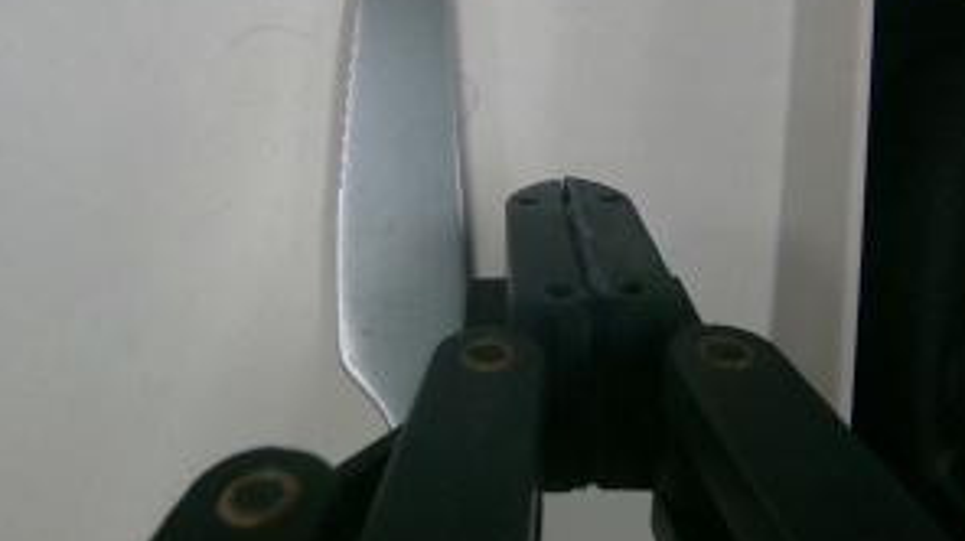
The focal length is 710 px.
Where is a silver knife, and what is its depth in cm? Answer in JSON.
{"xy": [402, 236], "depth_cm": 10.7}
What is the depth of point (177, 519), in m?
0.052
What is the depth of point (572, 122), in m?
0.129
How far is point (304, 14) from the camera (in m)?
0.127
